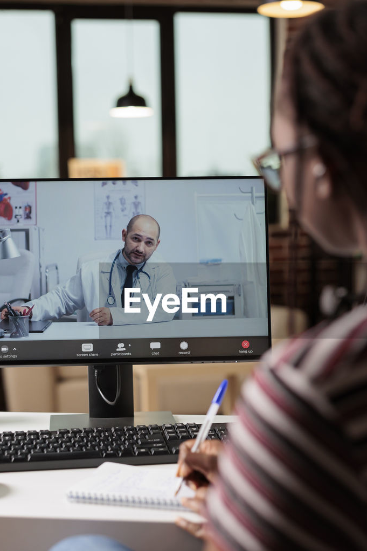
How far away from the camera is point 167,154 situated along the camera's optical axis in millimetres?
5056

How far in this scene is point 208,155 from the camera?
5.11 metres

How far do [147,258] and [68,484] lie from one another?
0.49 metres

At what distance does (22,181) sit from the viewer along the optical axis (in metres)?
1.33

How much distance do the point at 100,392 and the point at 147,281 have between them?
0.24m

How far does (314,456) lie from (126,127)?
15.6 ft

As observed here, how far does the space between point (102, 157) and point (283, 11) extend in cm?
216

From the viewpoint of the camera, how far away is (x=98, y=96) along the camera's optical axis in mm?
4934

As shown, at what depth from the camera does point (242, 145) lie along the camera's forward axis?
515cm

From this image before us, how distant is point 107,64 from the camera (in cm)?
494

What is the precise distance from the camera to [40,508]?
0.89 meters

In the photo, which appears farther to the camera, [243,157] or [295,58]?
[243,157]

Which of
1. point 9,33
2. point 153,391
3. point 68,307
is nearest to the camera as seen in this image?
point 68,307

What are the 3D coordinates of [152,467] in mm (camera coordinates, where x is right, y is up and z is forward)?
(-47, -293, 1053)

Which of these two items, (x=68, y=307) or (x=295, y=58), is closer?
(x=295, y=58)

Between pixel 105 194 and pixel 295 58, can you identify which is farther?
pixel 105 194

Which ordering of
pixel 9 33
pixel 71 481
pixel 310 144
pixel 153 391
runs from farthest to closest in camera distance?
pixel 9 33, pixel 153 391, pixel 71 481, pixel 310 144

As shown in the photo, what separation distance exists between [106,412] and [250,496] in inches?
37.5

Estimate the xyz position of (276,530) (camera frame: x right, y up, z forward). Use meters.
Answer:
(0.06, -0.16, 0.42)

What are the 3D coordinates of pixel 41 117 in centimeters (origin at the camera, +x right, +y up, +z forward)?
(-99, 110, 486)

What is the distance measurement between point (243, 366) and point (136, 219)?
6.02 ft

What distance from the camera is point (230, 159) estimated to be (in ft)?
16.8

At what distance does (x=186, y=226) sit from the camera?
1333 mm
